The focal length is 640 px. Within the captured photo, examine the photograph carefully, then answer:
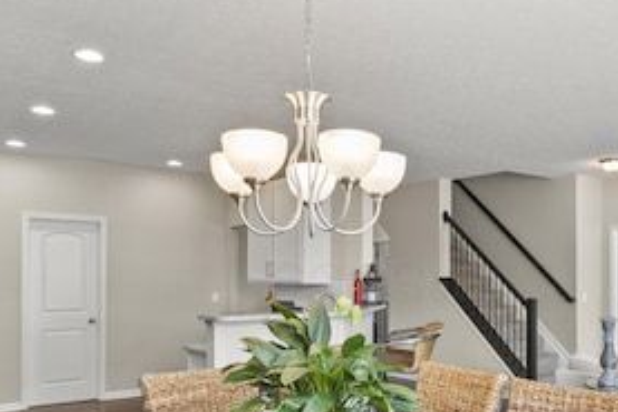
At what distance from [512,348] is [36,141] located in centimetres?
517

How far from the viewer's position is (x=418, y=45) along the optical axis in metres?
3.40

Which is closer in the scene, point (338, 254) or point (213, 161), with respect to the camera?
point (213, 161)

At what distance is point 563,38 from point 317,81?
4.79ft

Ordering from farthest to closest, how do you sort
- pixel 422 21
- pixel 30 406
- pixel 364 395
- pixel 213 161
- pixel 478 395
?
1. pixel 30 406
2. pixel 422 21
3. pixel 213 161
4. pixel 478 395
5. pixel 364 395

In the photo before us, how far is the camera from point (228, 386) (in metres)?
2.52

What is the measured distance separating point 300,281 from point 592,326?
3482 millimetres

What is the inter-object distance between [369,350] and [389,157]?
914 mm

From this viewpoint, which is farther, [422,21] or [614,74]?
[614,74]

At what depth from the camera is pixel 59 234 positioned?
22.9 feet

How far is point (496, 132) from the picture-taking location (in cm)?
507

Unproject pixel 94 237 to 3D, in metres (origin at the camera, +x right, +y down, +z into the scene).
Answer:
(-2.16, 0.37, 7.11)

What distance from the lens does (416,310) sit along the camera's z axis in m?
7.55

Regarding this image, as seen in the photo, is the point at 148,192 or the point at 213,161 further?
the point at 148,192

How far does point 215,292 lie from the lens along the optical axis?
25.2ft

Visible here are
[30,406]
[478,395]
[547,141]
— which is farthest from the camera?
[30,406]

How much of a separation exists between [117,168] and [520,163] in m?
4.19

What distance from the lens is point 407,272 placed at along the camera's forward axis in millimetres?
7736

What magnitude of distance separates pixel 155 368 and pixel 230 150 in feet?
18.5

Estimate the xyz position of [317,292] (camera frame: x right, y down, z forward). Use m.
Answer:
(0.12, 0.94, 6.83)

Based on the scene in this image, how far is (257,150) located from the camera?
2.16 m

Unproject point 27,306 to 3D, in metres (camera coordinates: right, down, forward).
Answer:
(-2.68, 1.02, 6.71)

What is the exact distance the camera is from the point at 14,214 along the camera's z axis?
670 centimetres
